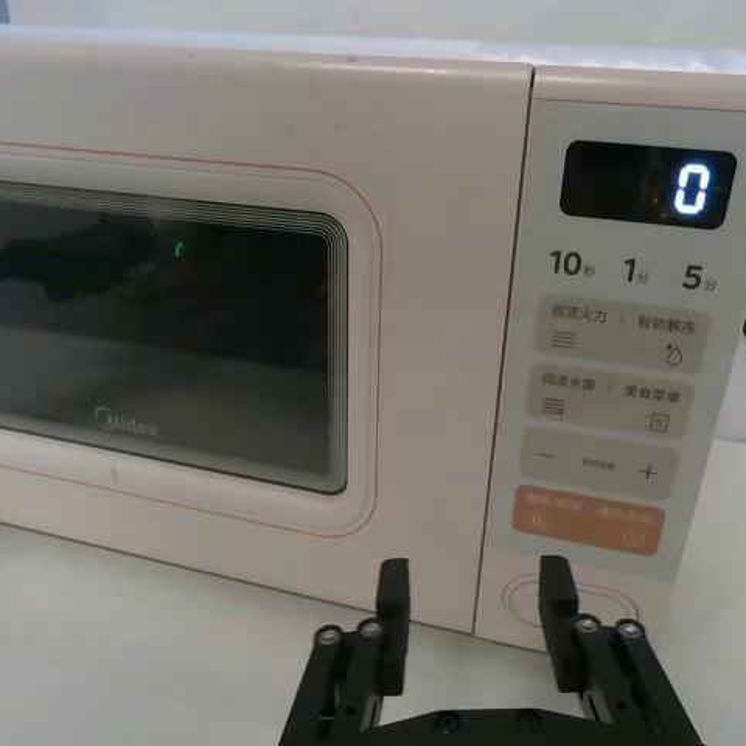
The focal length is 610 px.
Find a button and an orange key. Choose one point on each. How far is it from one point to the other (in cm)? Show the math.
Button: at (610, 606), depth ≈ 25.5 cm
Orange key: at (592, 524), depth ≈ 24.3 cm
Offset across the image ≈ 3.9 cm
Depth offset = 25.5 - 24.3 = 1.2 cm
Total distance = sqrt(offset across the image^2 + depth offset^2) = sqrt(3.9^2 + 1.2^2) = 4.1 cm
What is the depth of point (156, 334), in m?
0.268
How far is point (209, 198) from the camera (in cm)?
23.4
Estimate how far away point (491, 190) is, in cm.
20.7
